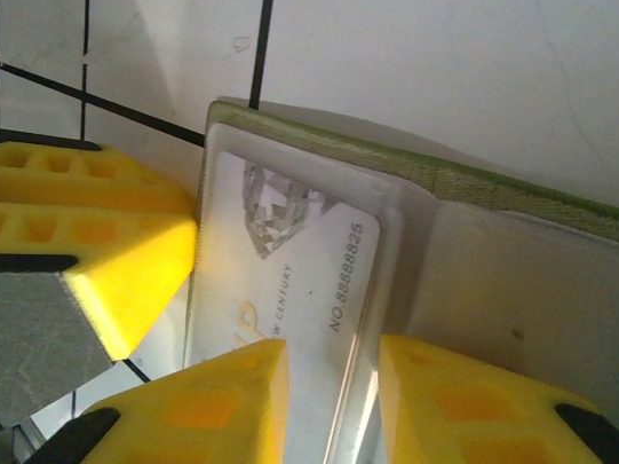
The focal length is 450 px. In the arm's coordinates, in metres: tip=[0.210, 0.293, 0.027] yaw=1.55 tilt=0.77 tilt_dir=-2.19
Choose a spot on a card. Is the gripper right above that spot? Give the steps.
Card: pixel (288, 246)
Spot straight below the gripper: (351, 350)
Gap right in the image ≈ -0.017 m
Gap up in the image ≈ 0.021 m
Image right, in the arm's axes = (cos(yaw), sin(yaw)) = (cos(1.55), sin(1.55)) = (0.021, 1.000)
Image up, in the arm's axes = (-sin(yaw), cos(yaw)) = (-1.000, 0.021)
Move = gap right × image right + gap up × image up = -0.017 × (0.021, 1.000) + 0.021 × (-1.000, 0.021) = (-0.021, -0.017) m
New position = tip + move = (0.210, 0.293) + (-0.021, -0.017) = (0.189, 0.276) m
Length of the move = √((-0.021)² + (-0.017)²) = 0.027 m
Lined up (within 0.02 m)? 0.027 ≥ 0.02, so no
